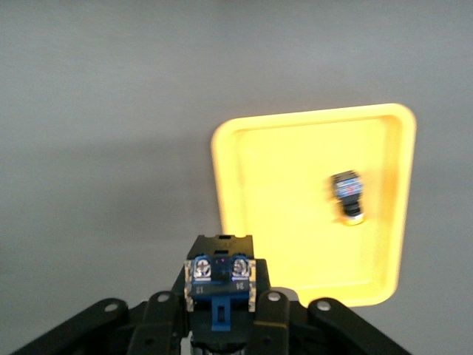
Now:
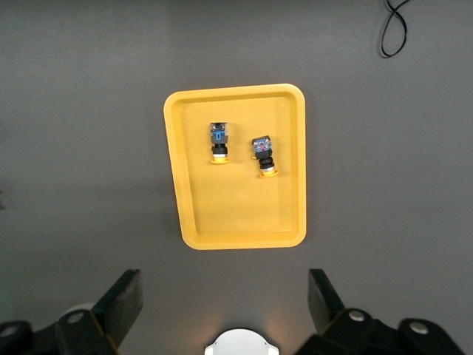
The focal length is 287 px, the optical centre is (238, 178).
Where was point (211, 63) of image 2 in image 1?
[278, 74]
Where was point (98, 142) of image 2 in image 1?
[116, 186]
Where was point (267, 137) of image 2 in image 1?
[355, 176]
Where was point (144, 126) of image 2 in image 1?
[181, 163]
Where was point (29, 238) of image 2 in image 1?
[27, 306]
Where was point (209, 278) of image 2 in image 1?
hidden
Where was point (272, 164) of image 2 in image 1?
[360, 211]
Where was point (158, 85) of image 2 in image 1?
[201, 107]
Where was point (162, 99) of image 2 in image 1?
[206, 126]
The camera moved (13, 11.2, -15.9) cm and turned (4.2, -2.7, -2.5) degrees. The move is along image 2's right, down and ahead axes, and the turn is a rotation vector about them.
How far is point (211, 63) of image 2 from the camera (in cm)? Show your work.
In image 1: (278, 74)
Lens distortion: small
With the camera's turn undone = (278, 74) rotated by (-4.2, 2.7, 2.5) degrees = (295, 99)
Shift in x = 295 - 211 = 84 px
Pixels from centre = 295 - 238 = 57 px
Depth = (focal length * move right - pixels from centre * move ahead) / shift = (287 * 13 - 57 * (-15.9)) / 84 = (3731 - (-906.3)) / 84 = 4637.3 / 84 = 55.2 cm
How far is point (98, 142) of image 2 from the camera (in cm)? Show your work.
In image 1: (116, 186)
Lens distortion: small
With the camera's turn undone = (116, 186) rotated by (-4.2, 2.7, 2.5) degrees = (131, 202)
Shift in y = 202 - 142 = 60 px
Pixels from centre = 202 - 178 = 24 px
Depth = (focal length * move down - pixels from centre * move ahead) / shift = (287 * 11.2 - 24 * (-15.9)) / 60 = (3214.4 - (-381.6)) / 60 = 3596 / 60 = 59.9 cm
